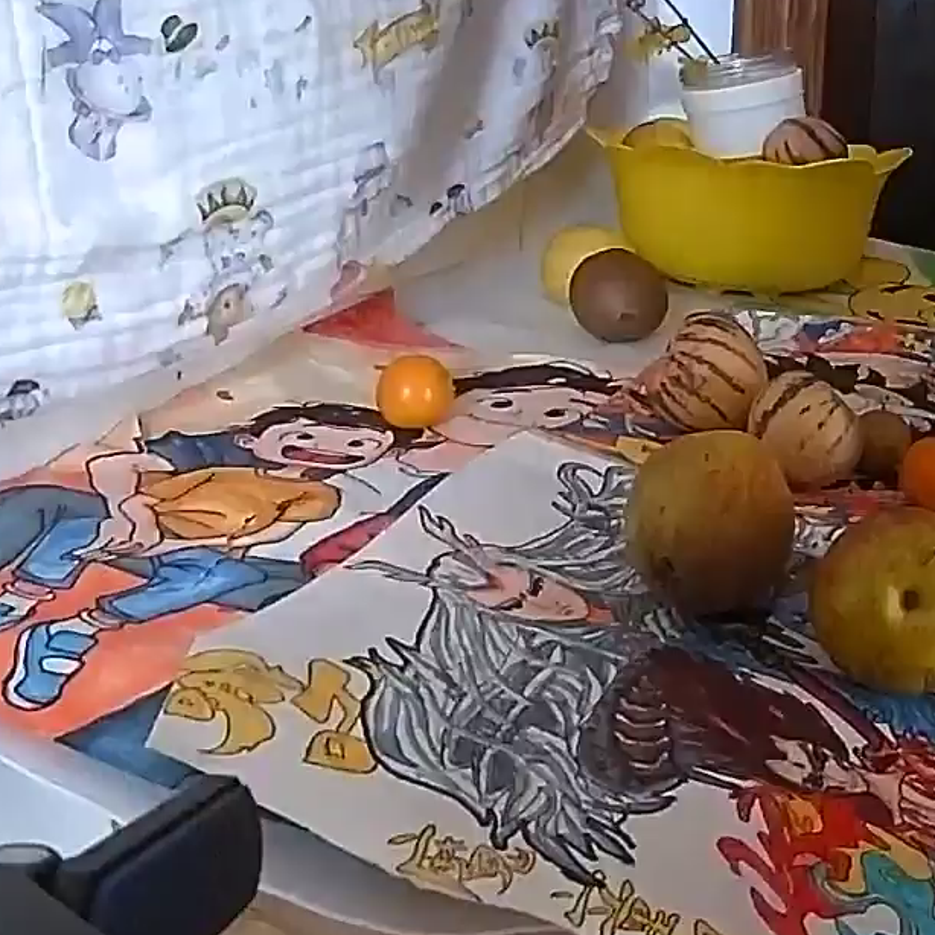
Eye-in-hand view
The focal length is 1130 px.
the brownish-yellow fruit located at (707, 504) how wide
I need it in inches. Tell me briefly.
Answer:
Maybe 2.0 in.
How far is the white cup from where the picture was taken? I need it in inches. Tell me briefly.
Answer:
Close to 27.2 in.
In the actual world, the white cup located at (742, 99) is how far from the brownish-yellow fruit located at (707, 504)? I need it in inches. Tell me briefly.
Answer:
The distance is about 17.6 in.
